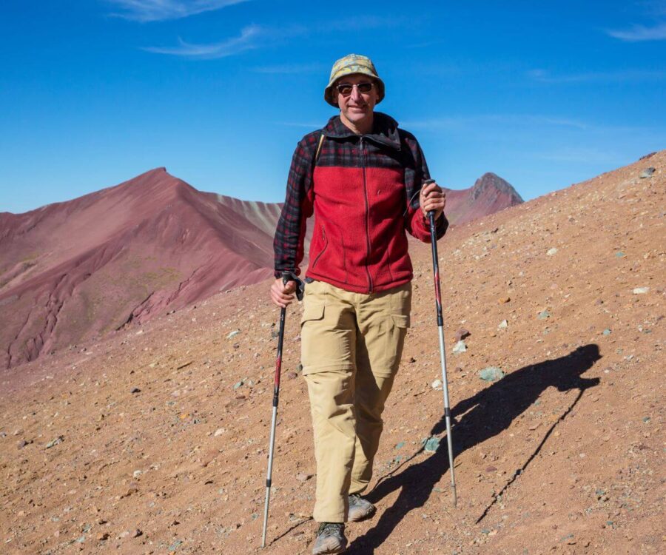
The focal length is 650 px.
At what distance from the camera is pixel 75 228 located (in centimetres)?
4941

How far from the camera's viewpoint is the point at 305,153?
3617mm

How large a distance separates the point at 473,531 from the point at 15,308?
1528 inches

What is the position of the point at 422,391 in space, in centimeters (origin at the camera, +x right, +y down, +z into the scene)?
(77, 97, 557)

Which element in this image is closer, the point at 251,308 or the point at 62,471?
the point at 62,471

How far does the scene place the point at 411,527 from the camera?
3.60m

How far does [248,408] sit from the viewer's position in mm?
6812

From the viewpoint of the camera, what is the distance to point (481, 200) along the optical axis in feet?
149

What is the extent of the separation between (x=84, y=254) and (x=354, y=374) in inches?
1571

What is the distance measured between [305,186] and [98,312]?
1359 inches

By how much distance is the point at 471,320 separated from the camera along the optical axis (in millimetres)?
6867

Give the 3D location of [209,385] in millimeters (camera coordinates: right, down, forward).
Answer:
(-1526, 1325, 8031)

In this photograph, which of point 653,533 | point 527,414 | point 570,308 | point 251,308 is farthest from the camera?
point 251,308

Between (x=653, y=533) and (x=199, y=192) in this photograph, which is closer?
(x=653, y=533)

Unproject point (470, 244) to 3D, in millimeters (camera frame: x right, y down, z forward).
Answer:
(2175, -522, 10336)

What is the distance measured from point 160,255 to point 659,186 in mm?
33493

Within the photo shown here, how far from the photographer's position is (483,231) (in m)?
11.2

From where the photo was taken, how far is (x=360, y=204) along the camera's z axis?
355 cm

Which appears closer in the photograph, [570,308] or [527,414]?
[527,414]

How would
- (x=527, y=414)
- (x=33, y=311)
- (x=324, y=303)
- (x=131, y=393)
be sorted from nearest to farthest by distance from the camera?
(x=324, y=303)
(x=527, y=414)
(x=131, y=393)
(x=33, y=311)

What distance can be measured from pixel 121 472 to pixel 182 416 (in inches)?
42.8

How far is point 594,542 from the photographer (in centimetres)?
297

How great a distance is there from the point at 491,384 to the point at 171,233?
36779 mm
